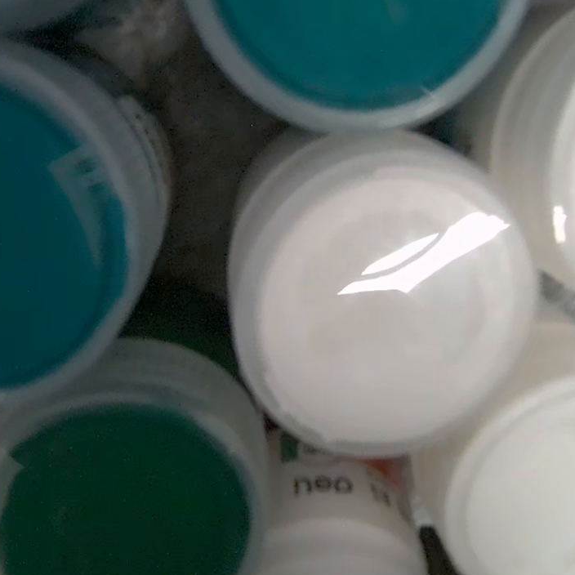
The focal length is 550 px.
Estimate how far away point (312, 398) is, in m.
0.06
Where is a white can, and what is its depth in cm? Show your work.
Pixel: (381, 274)
Endpoints: (380, 133), (386, 455)
Size in pixels = sqrt((386 - 380)^2 + (455 - 133)^2) = 322 px
Physical size: about 3.4 cm
Distance = focal length * physical size / size in pixels = 550 * 3.4 / 322 = 5.8 cm
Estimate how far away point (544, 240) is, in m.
0.06
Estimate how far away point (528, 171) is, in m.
0.06
